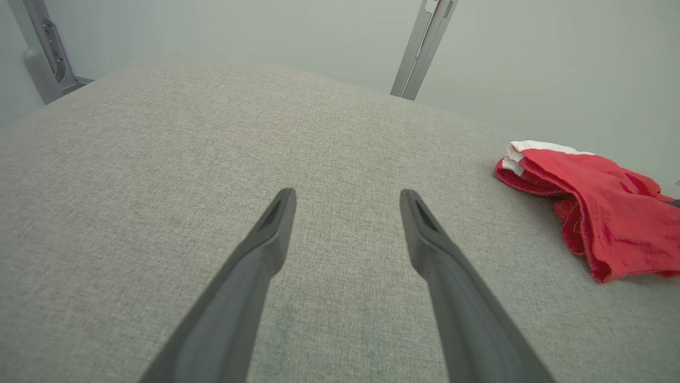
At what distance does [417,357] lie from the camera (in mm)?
146

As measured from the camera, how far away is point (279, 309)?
0.485ft

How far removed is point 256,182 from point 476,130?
31.9cm

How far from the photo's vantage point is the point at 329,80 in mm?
402

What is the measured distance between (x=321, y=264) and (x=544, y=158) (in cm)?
23.5

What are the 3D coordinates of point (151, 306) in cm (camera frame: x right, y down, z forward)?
(-10.2, 6.7, 13.5)

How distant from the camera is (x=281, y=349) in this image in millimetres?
136

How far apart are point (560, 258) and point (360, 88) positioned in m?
0.323

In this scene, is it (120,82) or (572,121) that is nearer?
(120,82)

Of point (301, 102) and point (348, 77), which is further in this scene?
point (348, 77)

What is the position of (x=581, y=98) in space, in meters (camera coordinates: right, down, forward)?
(0.643, -0.222, 0.658)

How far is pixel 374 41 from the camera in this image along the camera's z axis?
63.7 cm

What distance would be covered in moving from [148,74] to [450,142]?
1.262ft

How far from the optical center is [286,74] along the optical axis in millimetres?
382

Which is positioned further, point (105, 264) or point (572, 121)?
point (572, 121)

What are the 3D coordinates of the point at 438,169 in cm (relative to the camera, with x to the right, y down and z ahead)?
(10.4, -1.4, 27.1)

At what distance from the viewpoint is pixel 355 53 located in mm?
661

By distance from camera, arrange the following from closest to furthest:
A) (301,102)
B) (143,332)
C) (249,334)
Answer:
1. (249,334)
2. (143,332)
3. (301,102)

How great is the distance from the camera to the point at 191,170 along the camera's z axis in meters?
0.203

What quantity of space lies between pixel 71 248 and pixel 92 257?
0.051 feet

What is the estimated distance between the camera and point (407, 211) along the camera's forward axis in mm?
95

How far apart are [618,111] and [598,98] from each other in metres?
0.079

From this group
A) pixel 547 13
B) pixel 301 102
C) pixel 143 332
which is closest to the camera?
pixel 143 332
